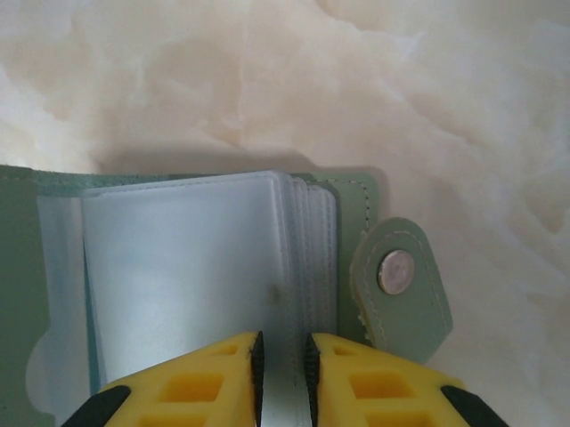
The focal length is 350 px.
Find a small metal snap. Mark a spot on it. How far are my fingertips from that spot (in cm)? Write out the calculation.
Where the fingertips would meet: at (287, 349), depth ~ 9.3 cm
Small metal snap: at (396, 269), depth ~ 8.6 cm
Ahead = object depth - fingertip depth = 8.6 - 9.3 = -0.7 cm
Right of the fingertips ~ 2.7 cm
Down from the fingertips ~ -2.3 cm
Total distance = sqrt(ahead**2 + right**2 + down**2) = sqrt((-0.7)**2 + 2.7**2 + (-2.3)**2) = 3.6 cm
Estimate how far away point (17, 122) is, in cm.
11.1
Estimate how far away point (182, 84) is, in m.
0.101
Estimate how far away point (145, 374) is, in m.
0.068
